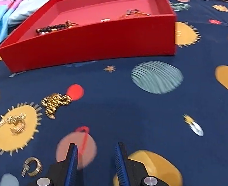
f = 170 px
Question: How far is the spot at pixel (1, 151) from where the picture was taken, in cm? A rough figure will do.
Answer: 14 centimetres

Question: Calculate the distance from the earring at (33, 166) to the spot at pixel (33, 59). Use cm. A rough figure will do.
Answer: 15 centimetres

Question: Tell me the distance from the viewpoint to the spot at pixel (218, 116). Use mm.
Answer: 128 millimetres

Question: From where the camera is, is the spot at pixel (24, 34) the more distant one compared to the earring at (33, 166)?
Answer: yes

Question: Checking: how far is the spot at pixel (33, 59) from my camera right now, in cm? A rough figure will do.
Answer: 21 centimetres

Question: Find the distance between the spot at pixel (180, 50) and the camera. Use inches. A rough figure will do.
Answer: 8 inches

